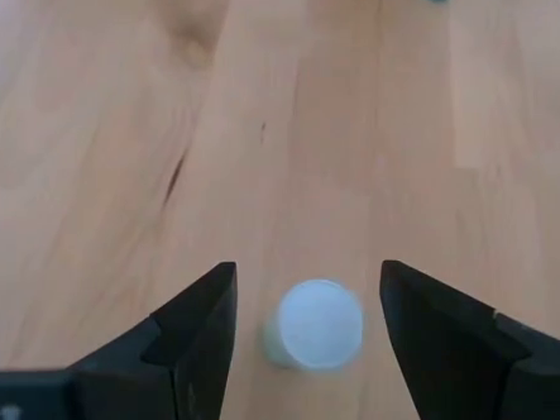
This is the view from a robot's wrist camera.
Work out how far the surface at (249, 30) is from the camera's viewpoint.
24.2 centimeters

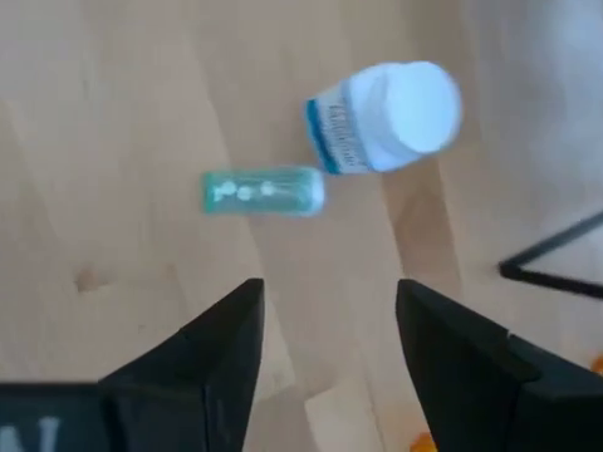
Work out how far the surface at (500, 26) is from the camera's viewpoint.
28.7 centimeters

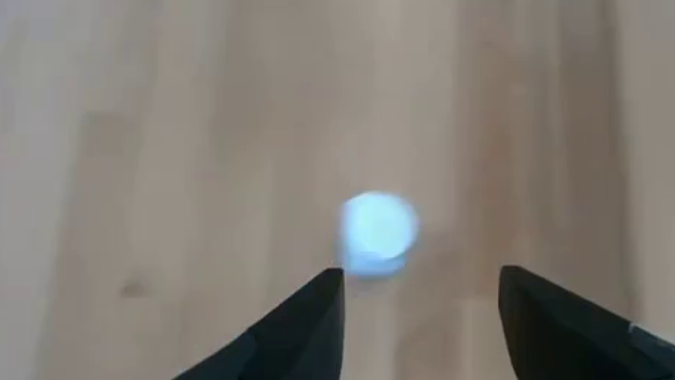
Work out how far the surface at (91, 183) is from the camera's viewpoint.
34.9 centimeters

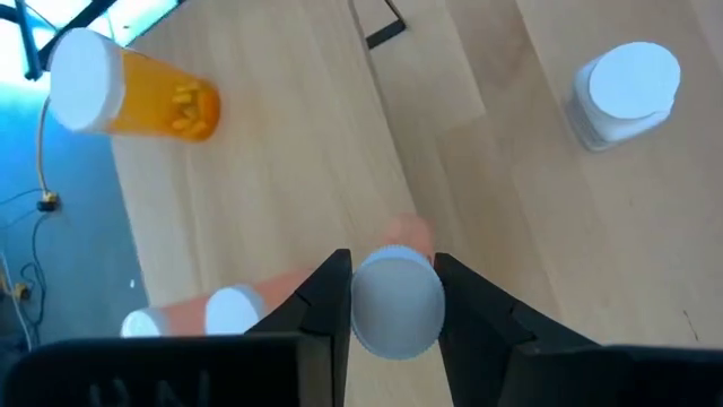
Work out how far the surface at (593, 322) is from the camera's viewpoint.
26.8 centimeters

